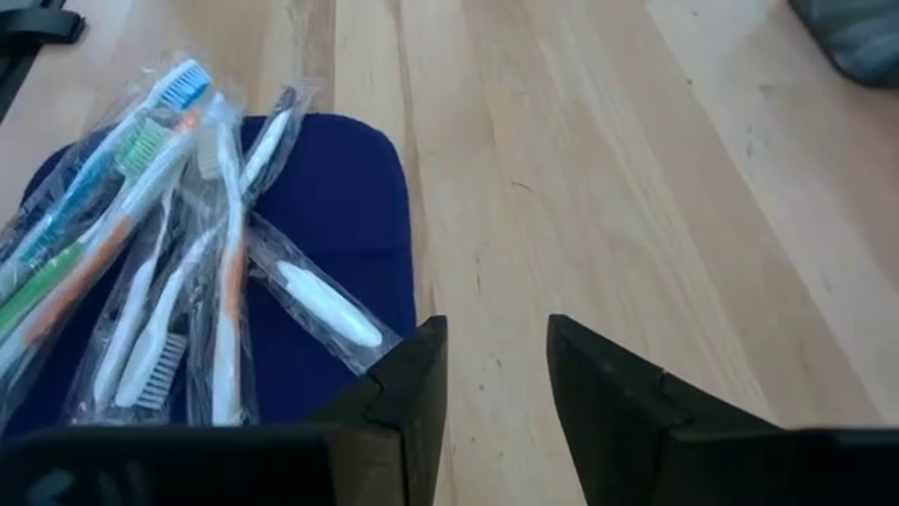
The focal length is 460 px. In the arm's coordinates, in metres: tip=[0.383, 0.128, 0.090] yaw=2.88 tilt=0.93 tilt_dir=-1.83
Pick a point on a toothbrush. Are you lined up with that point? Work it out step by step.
Toothbrush: at (110, 367)
Where the gripper would land if it went straight down: (478, 421)
Offset right in the picture ≈ -0.144 m
Offset up in the picture ≈ 0.013 m
Picture right, in the arm's axes = (cos(yaw), sin(yaw)) = (cos(2.88), sin(2.88)) = (-0.966, 0.259)
Picture up, in the arm's axes = (-sin(yaw), cos(yaw)) = (-0.259, -0.966)
Move = offset right × picture right + offset up × picture up = -0.144 × (-0.966, 0.259) + 0.013 × (-0.259, -0.966) = (0.136, -0.050) m
Goal = tip + move = (0.383, 0.128) + (0.136, -0.050) = (0.519, 0.078) m
Length of the move = √(0.136² + (-0.050)²) = 0.145 m
Lined up (within 0.02 m)? 0.145 ≥ 0.02, so no
